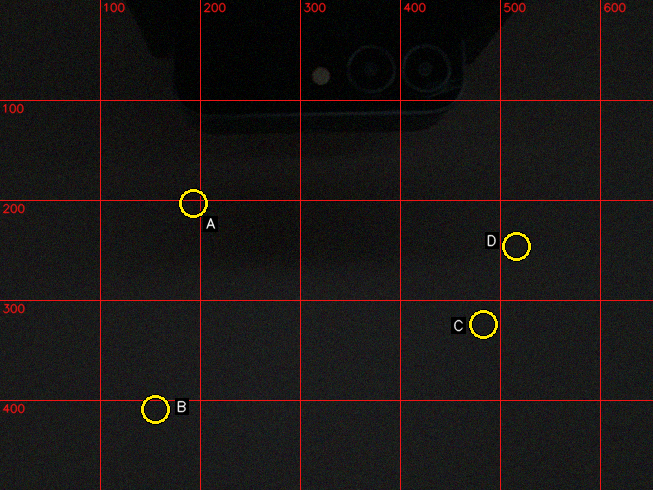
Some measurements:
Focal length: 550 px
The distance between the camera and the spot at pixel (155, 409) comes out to 19.2 cm.
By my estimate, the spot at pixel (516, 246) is 20.8 cm from the camera.
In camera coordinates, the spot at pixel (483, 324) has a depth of 20.4 cm.
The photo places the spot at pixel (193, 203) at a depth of 20.2 cm.
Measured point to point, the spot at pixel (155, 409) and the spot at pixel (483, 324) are 12.2 cm apart.
